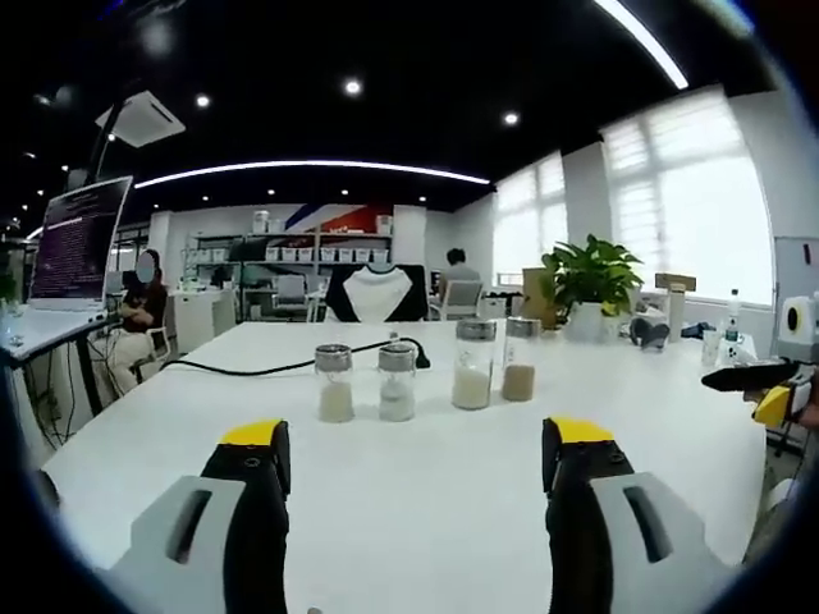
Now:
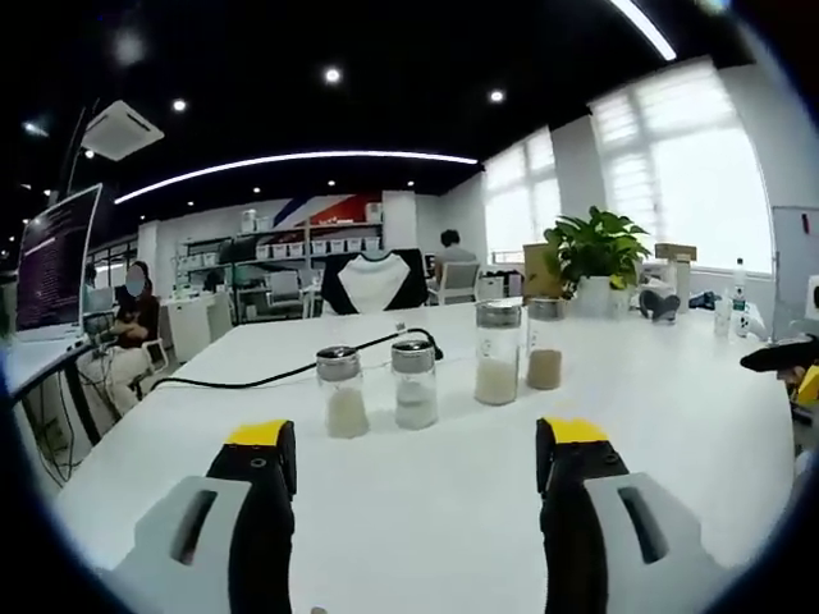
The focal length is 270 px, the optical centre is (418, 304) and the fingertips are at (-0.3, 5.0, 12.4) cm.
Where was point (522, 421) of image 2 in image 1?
[491, 425]
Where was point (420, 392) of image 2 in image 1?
[400, 389]
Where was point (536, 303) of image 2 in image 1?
[513, 322]
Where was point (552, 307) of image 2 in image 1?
[528, 326]
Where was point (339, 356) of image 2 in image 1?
[335, 352]
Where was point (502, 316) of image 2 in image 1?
[478, 330]
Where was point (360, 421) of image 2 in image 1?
[347, 410]
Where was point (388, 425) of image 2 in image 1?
[371, 416]
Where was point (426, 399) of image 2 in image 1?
[405, 396]
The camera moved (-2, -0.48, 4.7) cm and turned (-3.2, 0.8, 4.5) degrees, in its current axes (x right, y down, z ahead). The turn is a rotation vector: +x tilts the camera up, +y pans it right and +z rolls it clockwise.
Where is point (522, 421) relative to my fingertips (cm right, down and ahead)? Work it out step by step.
Match in image 1: (491, 425)
Lens distortion: too large to triangulate
Estimated depth ~ 26.3 cm
Right of the camera ~ 11.6 cm
Down from the camera ~ 12.9 cm
From the fingertips = (right, down, depth) - fingertips = (11.6, 12.9, 26.3) - (-0.3, 5.0, 12.4) = (11.9, 7.9, 13.9) cm
Would the fingertips close on that exact spot? no
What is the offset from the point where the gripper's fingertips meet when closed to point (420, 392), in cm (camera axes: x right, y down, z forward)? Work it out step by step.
Match in image 1: (400, 389)
Lens distortion: small
With the camera's turn undone = (400, 389) rotated by (3.2, -0.8, -4.5) degrees = (403, 374)
Disparity in y = 374 - 392 = -18 px
Pixels from centre = 374 - 304 = 70 px
Depth = (focal length * move down - pixels from centre * move ahead) / disparity = (270 * (-0.48) - 70 * 4.7) / (-18) = (-129.6 - 329) / (-18) = -458.6 / (-18) = 25.5 cm
Right of the camera ~ 0.2 cm
Down from the camera ~ 8.6 cm
From the fingertips = (right, down, depth) - fingertips = (0.2, 8.6, 25.5) - (-0.3, 5.0, 12.4) = (0.5, 3.6, 13.1) cm
Would the fingertips close on that exact spot? no
